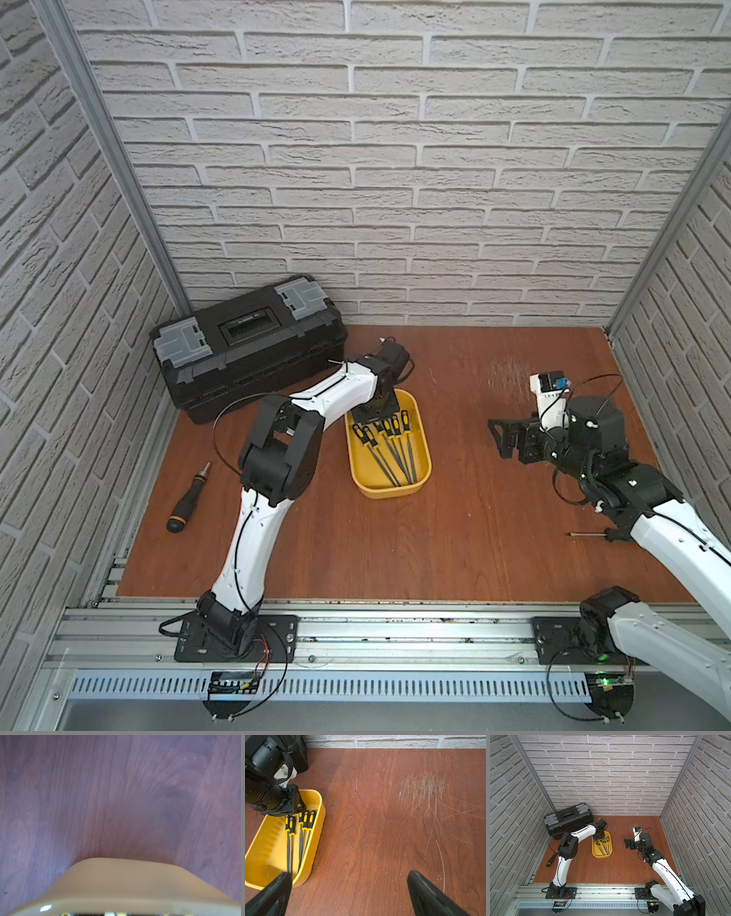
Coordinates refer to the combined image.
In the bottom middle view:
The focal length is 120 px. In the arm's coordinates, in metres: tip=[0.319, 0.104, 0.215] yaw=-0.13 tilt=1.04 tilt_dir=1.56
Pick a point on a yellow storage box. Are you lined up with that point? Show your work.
Yellow storage box: pixel (256, 862)
Spot straight below the gripper: (369, 888)
Offset right in the picture: about -0.286 m
Offset up in the picture: about 0.052 m
Picture right, in the arm's axes = (cos(yaw), sin(yaw)) = (cos(-0.13), sin(-0.13)) = (0.992, -0.130)
Picture up, in the arm's axes = (-sin(yaw), cos(yaw)) = (0.130, 0.992)
Move = offset right * picture right + offset up * picture up = -0.286 * (0.992, -0.130) + 0.052 * (0.130, 0.992) = (-0.277, 0.089) m
Target = tip + move = (0.319, 0.104) + (-0.277, 0.089) = (0.042, 0.193) m
Distance to move = sqrt((-0.277)^2 + 0.089^2) = 0.291 m
Lined up (within 0.02 m)? 0.291 >= 0.02, so no
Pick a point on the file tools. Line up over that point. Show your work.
File tools: pixel (292, 826)
Spot straight below the gripper: (369, 888)
Offset right in the picture: about -0.220 m
Offset up in the picture: about 0.148 m
Picture right, in the arm's axes = (cos(yaw), sin(yaw)) = (cos(-0.13), sin(-0.13)) = (0.992, -0.130)
Picture up, in the arm's axes = (-sin(yaw), cos(yaw)) = (0.130, 0.992)
Move = offset right * picture right + offset up * picture up = -0.220 * (0.992, -0.130) + 0.148 * (0.130, 0.992) = (-0.199, 0.175) m
Target = tip + move = (0.319, 0.104) + (-0.199, 0.175) = (0.120, 0.279) m
Distance to move = sqrt((-0.199)^2 + 0.175^2) = 0.265 m
Lined up before the move (within 0.02 m)? 0.265 >= 0.02, so no
